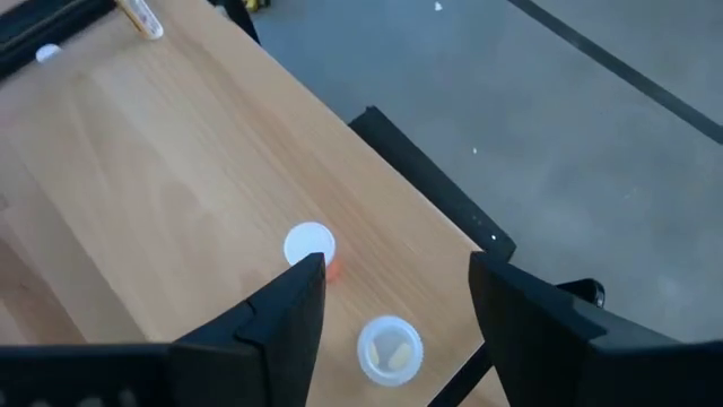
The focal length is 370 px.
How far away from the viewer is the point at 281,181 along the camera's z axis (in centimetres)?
26.9

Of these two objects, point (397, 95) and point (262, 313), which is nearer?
point (262, 313)

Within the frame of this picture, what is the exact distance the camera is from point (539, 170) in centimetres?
136.4

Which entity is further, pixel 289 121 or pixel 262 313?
pixel 289 121

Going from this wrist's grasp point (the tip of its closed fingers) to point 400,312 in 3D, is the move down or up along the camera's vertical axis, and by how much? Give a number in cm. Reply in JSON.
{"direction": "down", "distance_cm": 5.3}

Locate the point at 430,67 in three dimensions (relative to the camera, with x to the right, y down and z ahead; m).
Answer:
(0.262, -0.566, 1.515)

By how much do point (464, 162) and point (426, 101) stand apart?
0.298 m

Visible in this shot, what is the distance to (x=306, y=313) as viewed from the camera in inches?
3.25

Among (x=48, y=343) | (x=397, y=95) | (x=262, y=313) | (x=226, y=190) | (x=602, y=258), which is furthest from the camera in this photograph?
(x=397, y=95)

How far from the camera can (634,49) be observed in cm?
153.5

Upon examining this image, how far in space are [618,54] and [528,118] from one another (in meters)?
0.525

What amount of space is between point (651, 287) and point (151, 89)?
4.980ft

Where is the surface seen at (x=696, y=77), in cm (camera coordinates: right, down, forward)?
(135.1, -51.9, 149.1)

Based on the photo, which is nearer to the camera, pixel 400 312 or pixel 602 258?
pixel 400 312

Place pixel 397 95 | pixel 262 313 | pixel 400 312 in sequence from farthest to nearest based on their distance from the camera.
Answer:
pixel 397 95 → pixel 400 312 → pixel 262 313

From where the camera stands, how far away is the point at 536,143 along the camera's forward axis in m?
1.399

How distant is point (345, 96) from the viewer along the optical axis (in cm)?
148.0

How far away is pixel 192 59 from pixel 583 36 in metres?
1.757

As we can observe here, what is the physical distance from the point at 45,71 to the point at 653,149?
1.745 meters

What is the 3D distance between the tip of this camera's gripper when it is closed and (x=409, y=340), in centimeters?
8.5

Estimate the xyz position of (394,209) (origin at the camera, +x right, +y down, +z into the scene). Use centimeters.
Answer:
(1.9, 0.4, 26.4)

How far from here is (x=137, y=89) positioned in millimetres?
292

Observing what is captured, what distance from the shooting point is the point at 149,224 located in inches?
10.17

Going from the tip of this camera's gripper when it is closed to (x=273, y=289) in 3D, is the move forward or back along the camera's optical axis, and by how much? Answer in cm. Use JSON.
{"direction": "back", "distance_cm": 3.0}

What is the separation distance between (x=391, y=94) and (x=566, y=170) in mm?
730

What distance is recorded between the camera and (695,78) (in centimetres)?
148.9

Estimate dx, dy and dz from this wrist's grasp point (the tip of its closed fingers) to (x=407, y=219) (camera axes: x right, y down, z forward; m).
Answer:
(0.018, -0.007, 0.152)
